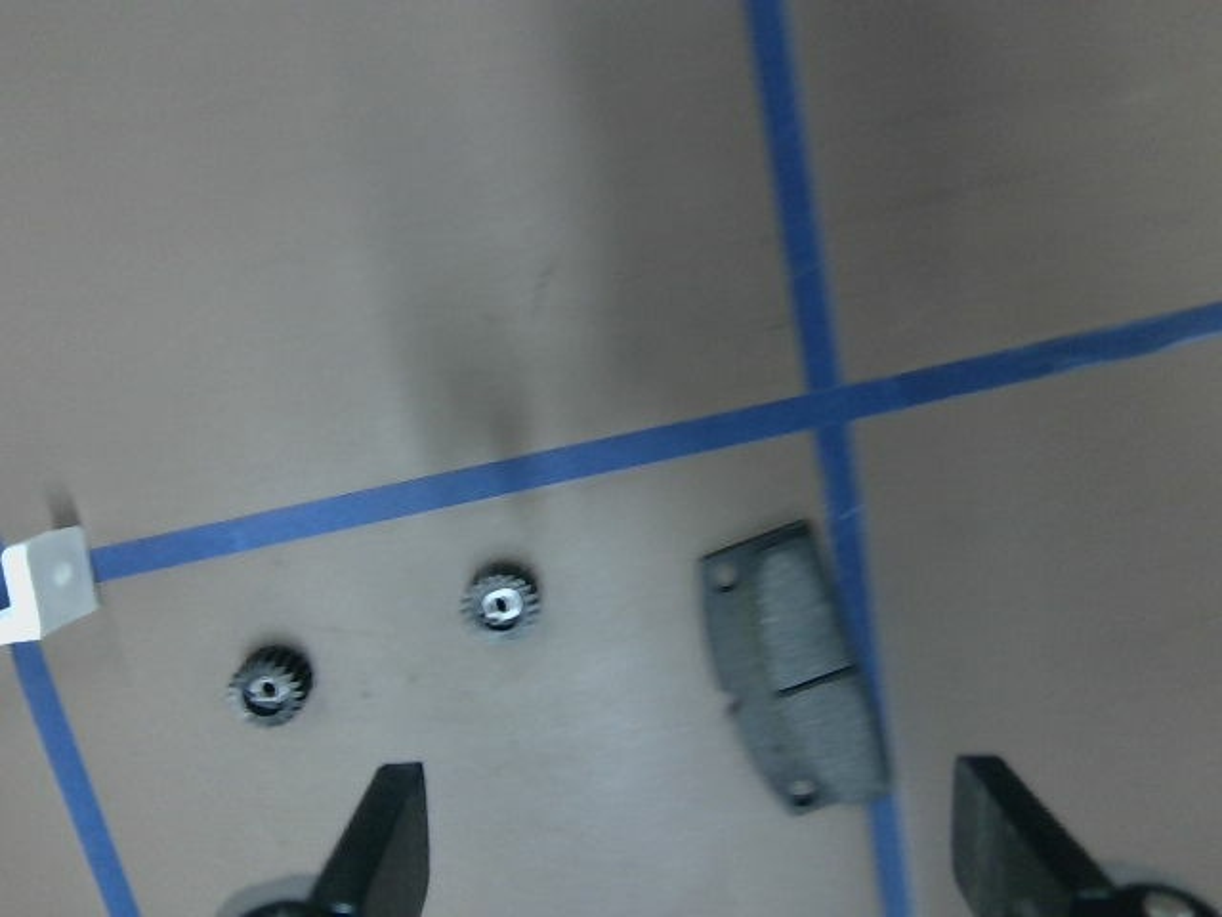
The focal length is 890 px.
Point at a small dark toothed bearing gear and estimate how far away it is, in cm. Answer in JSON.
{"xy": [270, 688], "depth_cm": 26.1}
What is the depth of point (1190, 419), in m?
0.25
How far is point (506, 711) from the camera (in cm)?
26.8
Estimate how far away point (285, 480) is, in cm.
25.1
